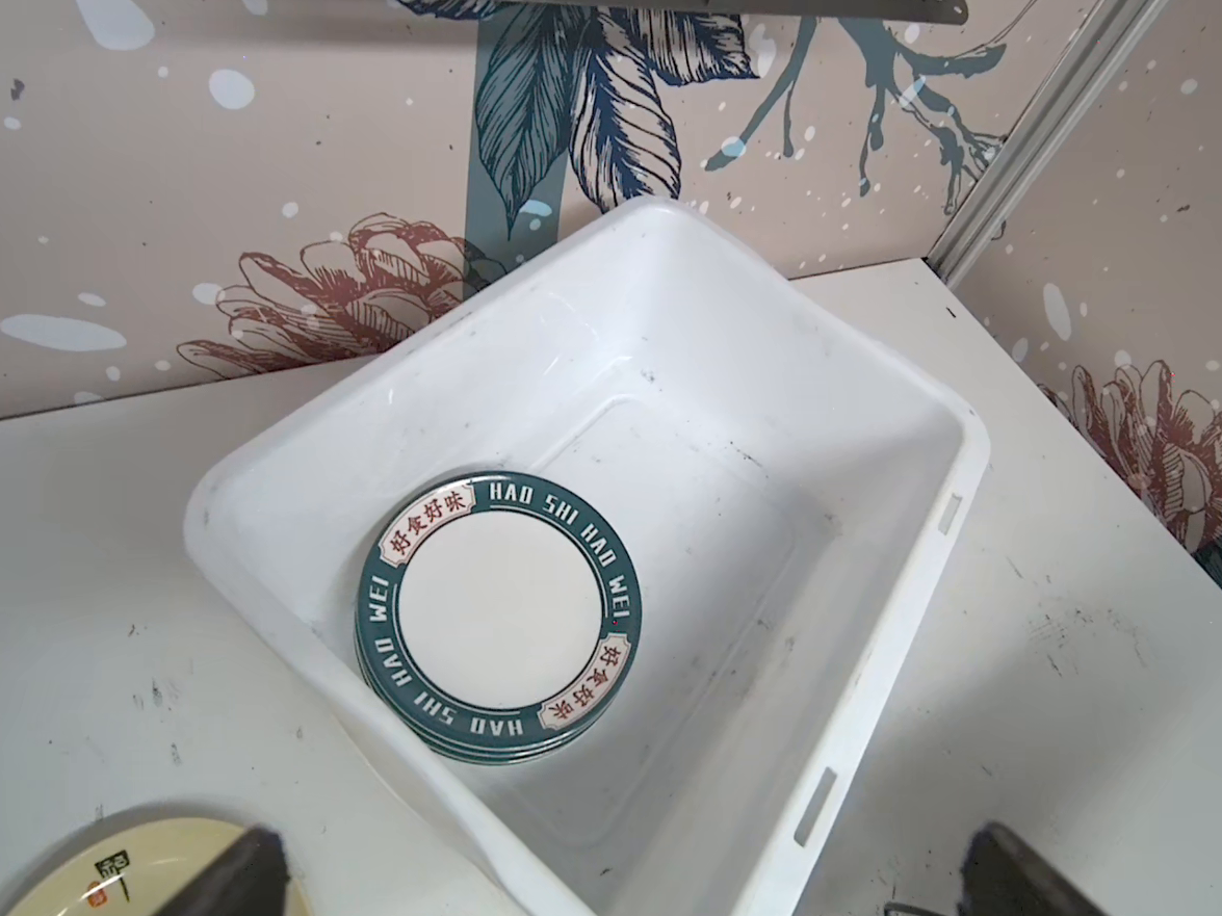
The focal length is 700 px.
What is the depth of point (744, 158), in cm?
65.6
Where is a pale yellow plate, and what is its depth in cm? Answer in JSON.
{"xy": [117, 881], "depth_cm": 34.7}
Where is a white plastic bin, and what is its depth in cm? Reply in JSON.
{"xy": [775, 461], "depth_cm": 61.4}
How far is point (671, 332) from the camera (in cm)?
62.1
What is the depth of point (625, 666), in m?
0.45
